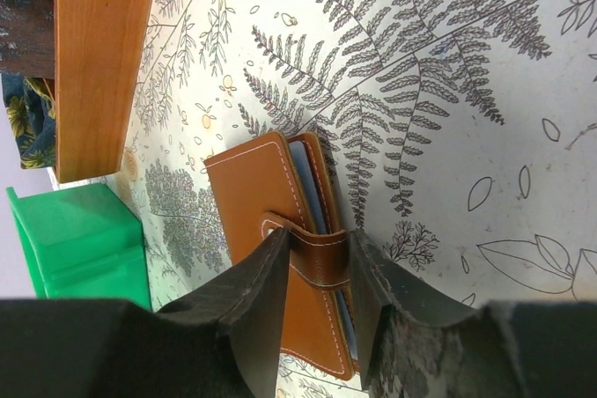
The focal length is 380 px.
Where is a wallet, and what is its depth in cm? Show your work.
Pixel: (271, 187)
Edges: (257, 138), (326, 372)
Size in pixels = √((326 − 257)² + (372 − 138)²) = 244 px
Actual size ≈ 10.2 cm
Distance from the camera = focal length × actual size / size in pixels = 380 × 10.2 / 244 = 15.9 cm
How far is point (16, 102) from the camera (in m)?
0.319
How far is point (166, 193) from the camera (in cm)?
28.2
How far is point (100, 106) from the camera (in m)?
0.275
